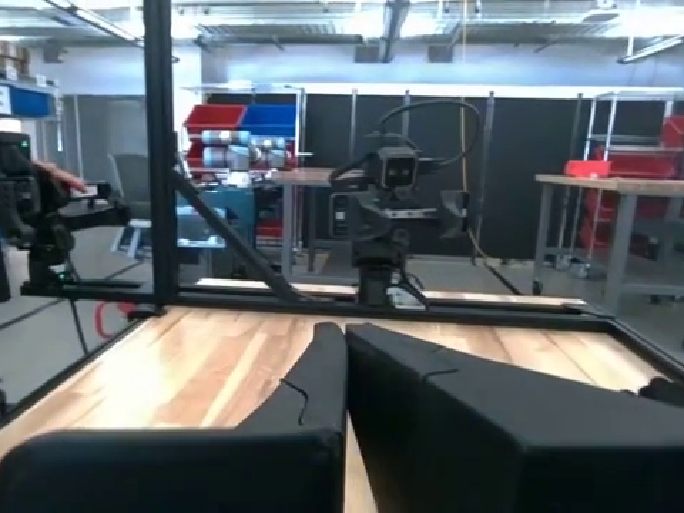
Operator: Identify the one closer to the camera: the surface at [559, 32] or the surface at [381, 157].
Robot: the surface at [381, 157]
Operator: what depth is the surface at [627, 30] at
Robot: 14.0 ft
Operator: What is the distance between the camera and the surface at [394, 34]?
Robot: 14.3 ft
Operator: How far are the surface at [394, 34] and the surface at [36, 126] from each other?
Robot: 10.4 ft
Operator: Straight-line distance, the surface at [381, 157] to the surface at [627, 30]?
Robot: 15.7 ft
